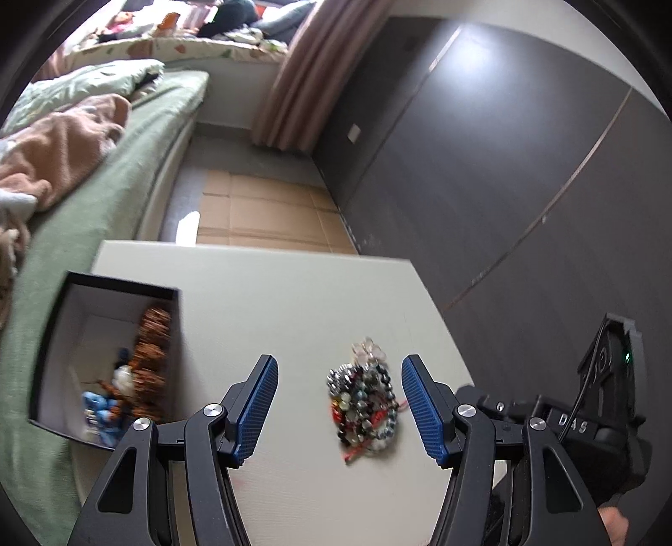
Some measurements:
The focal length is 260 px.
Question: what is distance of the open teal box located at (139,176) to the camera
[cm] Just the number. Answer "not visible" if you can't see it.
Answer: not visible

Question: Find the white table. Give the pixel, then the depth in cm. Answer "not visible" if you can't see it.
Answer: (269,294), 26.0 centimeters

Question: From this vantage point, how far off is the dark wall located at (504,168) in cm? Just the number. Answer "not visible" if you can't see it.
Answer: 54.6

